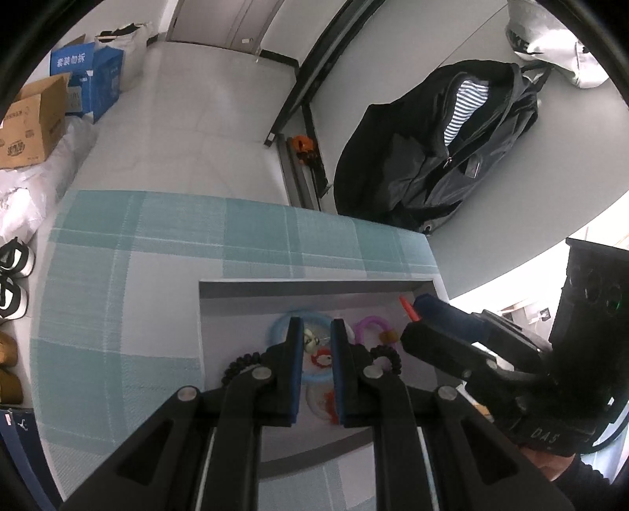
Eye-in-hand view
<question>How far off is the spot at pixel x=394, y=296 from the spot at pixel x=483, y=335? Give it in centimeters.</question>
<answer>9.0 cm</answer>
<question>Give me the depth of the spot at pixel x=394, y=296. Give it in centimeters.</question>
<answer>20.6 cm</answer>
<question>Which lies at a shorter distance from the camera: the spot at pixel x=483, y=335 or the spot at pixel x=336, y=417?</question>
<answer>The spot at pixel x=483, y=335</answer>
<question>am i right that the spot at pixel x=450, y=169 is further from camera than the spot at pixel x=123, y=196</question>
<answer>Yes</answer>
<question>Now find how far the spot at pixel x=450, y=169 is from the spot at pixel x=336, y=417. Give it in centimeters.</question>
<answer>35.8 cm</answer>
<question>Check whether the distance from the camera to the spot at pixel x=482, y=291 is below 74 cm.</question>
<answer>Yes</answer>
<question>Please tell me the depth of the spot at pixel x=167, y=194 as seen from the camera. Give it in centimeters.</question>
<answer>17.2 cm</answer>
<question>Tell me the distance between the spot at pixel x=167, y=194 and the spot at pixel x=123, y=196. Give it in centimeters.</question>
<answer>4.2 cm</answer>
